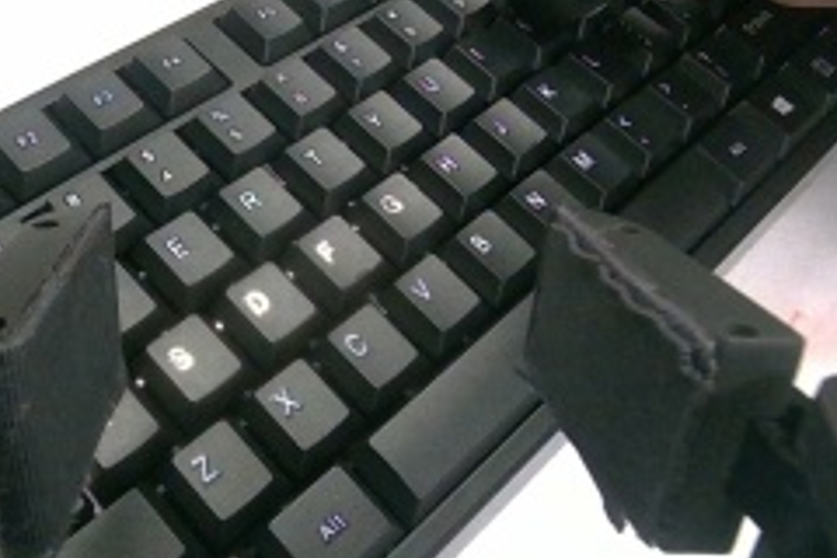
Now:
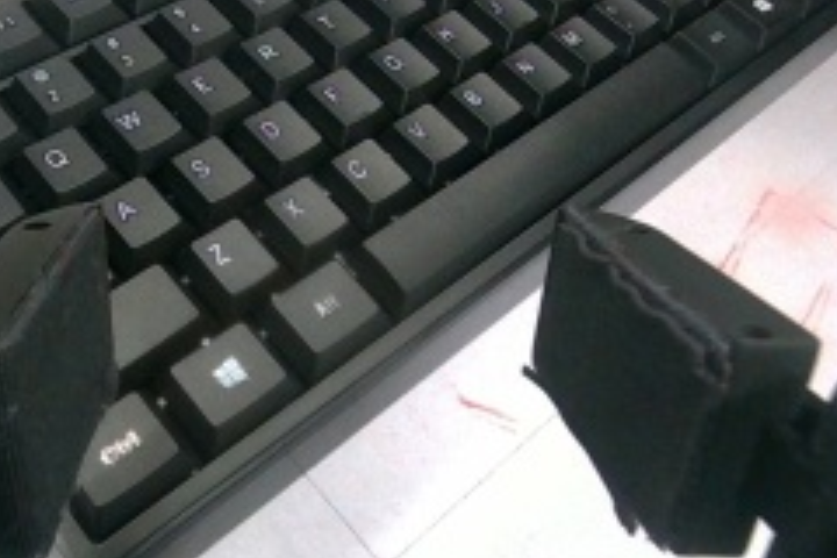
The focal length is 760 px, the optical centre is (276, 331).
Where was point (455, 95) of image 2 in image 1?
[461, 241]
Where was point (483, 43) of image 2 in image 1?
[487, 172]
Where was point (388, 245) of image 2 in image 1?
[397, 441]
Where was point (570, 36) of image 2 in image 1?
[581, 157]
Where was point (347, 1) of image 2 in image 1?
[335, 129]
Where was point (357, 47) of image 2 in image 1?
[350, 187]
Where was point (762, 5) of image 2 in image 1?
[781, 106]
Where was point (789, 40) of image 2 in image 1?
[810, 145]
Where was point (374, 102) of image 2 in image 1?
[372, 257]
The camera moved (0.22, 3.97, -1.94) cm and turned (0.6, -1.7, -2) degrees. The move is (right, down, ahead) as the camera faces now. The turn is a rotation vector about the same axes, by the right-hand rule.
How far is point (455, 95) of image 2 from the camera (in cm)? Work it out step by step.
Same point in image 1: (461, 241)
Lens distortion: small
Without the rotation = (461, 241) rotated by (-0.6, 1.7, 2) degrees = (488, 255)
Shift in y = 255 - 95 = 160 px
Pixels from centre = 255 - 331 = -76 px
Depth = (focal length * move down - pixels from centre * move ahead) / shift = (760 * 3.97 - (-76) * (-1.94)) / 160 = (3017.2 - 147.44) / 160 = 2869.76 / 160 = 17.9 cm
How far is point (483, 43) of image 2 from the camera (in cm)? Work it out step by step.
Same point in image 1: (487, 172)
Lens distortion: small
Without the rotation = (487, 172) rotated by (-0.6, 1.7, 2) degrees = (516, 187)
Shift in y = 187 - 43 = 144 px
Pixels from centre = 187 - 331 = -144 px
Depth = (focal length * move down - pixels from centre * move ahead) / shift = (760 * 3.97 - (-144) * (-1.94)) / 144 = (3017.2 - 279.36) / 144 = 2737.84 / 144 = 19.0 cm
